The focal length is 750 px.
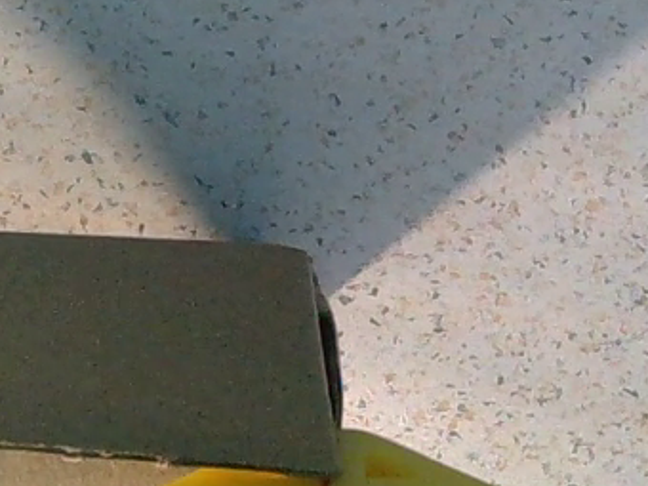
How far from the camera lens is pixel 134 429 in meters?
0.080

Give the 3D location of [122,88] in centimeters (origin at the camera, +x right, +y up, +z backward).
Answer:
(-6.6, 5.0, -24.0)

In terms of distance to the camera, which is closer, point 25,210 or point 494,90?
point 494,90

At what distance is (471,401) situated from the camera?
250 mm

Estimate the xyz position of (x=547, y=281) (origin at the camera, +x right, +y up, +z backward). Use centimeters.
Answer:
(7.1, -1.2, -24.0)

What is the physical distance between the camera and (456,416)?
0.826ft

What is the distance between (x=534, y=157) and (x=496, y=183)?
14 mm

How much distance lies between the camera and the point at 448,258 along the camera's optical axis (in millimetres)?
241

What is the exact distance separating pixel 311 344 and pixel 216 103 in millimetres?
160

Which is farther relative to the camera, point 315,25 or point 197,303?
point 315,25

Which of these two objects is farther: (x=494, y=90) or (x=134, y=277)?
(x=494, y=90)

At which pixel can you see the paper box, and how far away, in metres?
(10, 340), 0.088 metres

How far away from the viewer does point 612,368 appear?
0.800 feet

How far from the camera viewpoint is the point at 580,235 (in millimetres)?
236

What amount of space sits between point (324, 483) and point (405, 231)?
16.7 centimetres

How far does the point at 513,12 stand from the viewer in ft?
0.736

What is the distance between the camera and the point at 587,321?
0.241 m
